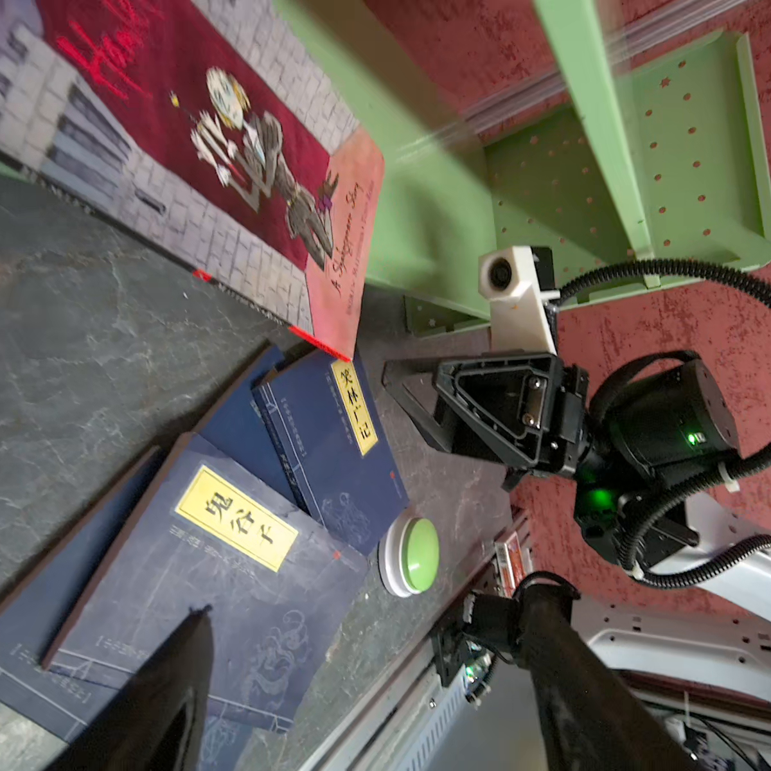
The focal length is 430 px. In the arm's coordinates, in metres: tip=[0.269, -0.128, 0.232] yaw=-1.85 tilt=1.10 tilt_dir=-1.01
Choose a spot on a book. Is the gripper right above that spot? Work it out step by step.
Book: at (167, 110)
Spot straight below the gripper: (30, 558)
Offset right in the image ~ -0.022 m (measured parallel to the ground, though from here the point appears right of the landing spot)
Offset up in the image ~ 0.162 m
Image right, in the arm's axes = (cos(yaw), sin(yaw)) = (cos(-1.85), sin(-1.85)) = (-0.276, -0.961)
Image up, in the arm's axes = (-sin(yaw), cos(yaw)) = (0.961, -0.276)
Move = offset right * image right + offset up * image up = -0.022 * (-0.276, -0.961) + 0.162 * (0.961, -0.276) = (0.162, -0.024) m
Target = tip + move = (0.269, -0.128) + (0.162, -0.024) = (0.431, -0.152) m
Length of the move = sqrt(0.162**2 + (-0.024)**2) = 0.164 m
Lined up (within 0.02 m)? 0.164 >= 0.02, so no
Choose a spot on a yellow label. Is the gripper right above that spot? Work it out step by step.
Yellow label: at (214, 504)
Spot straight below the gripper: (30, 558)
Offset right in the image ~ 0.087 m
Offset up in the image ~ 0.025 m
Image right, in the arm's axes = (cos(yaw), sin(yaw)) = (cos(-1.85), sin(-1.85)) = (-0.276, -0.961)
Image up, in the arm's axes = (-sin(yaw), cos(yaw)) = (0.961, -0.276)
Move = offset right * image right + offset up * image up = 0.087 * (-0.276, -0.961) + 0.025 * (0.961, -0.276) = (0.000, -0.091) m
Target = tip + move = (0.269, -0.128) + (0.000, -0.091) = (0.269, -0.219) m
Length of the move = sqrt(0.000**2 + (-0.091)**2) = 0.091 m
Lined up (within 0.02 m)? 0.091 >= 0.02, so no
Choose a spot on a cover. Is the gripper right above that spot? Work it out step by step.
Cover: at (218, 544)
Spot straight below the gripper: (30, 558)
Offset right in the image ~ 0.094 m
Offset up in the image ~ 0.001 m
Image right, in the arm's axes = (cos(yaw), sin(yaw)) = (cos(-1.85), sin(-1.85)) = (-0.276, -0.961)
Image up, in the arm's axes = (-sin(yaw), cos(yaw)) = (0.961, -0.276)
Move = offset right * image right + offset up * image up = 0.094 * (-0.276, -0.961) + 0.001 * (0.961, -0.276) = (-0.025, -0.091) m
Target = tip + move = (0.269, -0.128) + (-0.025, -0.091) = (0.244, -0.219) m
Length of the move = sqrt((-0.025)**2 + (-0.091)**2) = 0.094 m
Lined up (within 0.02 m)? 0.094 >= 0.02, so no
